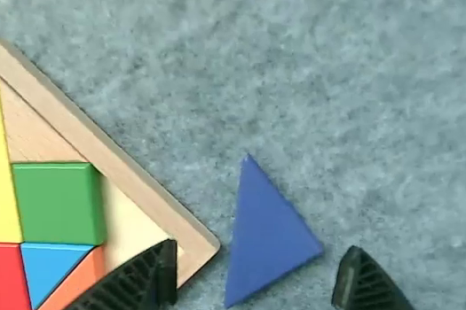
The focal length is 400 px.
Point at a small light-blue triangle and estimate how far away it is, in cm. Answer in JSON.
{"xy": [47, 262], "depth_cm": 17.3}
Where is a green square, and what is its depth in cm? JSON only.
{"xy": [59, 194], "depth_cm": 16.4}
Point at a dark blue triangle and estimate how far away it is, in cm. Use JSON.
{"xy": [274, 242], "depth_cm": 14.8}
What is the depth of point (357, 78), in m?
0.138
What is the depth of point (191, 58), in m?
0.147
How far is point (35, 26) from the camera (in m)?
0.158
